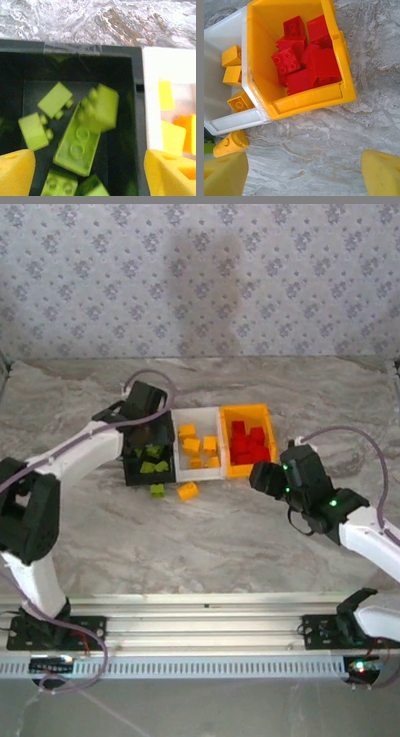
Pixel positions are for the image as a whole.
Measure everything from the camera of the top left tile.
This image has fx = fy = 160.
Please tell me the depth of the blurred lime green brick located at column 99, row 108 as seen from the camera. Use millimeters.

That's 137 millimeters.

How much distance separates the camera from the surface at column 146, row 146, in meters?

I'd estimate 0.120 meters.

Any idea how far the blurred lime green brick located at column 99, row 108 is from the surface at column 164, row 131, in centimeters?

Approximately 8.2 centimeters.

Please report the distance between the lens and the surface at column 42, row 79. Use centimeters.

Roughly 17.8 centimeters from the viewpoint.

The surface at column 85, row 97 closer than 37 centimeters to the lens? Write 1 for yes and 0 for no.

1

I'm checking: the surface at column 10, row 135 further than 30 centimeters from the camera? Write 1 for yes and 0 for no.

0

